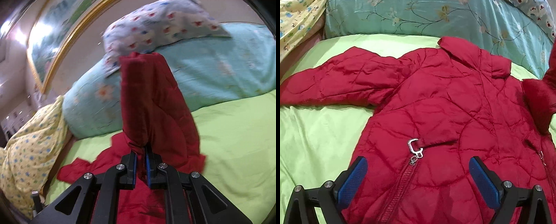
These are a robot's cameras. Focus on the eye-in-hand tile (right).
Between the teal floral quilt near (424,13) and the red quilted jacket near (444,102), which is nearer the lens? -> The red quilted jacket sits closer.
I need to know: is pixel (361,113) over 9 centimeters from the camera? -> Yep.
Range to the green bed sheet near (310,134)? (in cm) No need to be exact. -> Approximately 18 centimeters.
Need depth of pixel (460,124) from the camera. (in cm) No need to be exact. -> I'd say 20 centimeters.
